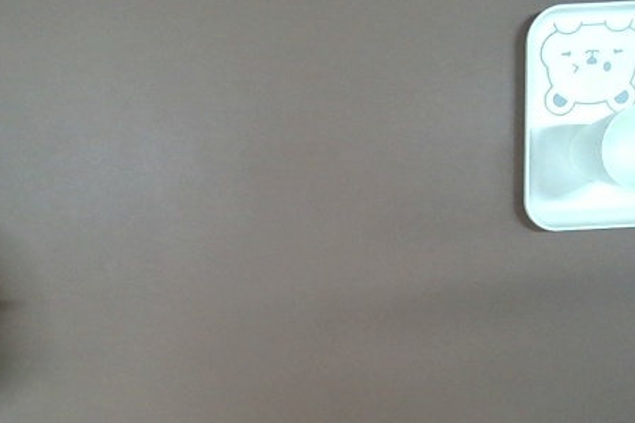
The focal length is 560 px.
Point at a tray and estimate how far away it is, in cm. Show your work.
Location: (608, 59)
Edges: (632, 2), (632, 226)
Apparent size = 226 - 2 = 224 px
Actual size ~ 22.2 cm
Distance = focal length * actual size / apparent size = 560 * 22.2 / 224 = 55.5 cm
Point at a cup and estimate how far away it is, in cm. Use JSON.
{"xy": [634, 147], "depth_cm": 48.6}
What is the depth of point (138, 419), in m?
0.619
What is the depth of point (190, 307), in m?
0.598
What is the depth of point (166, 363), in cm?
60.9
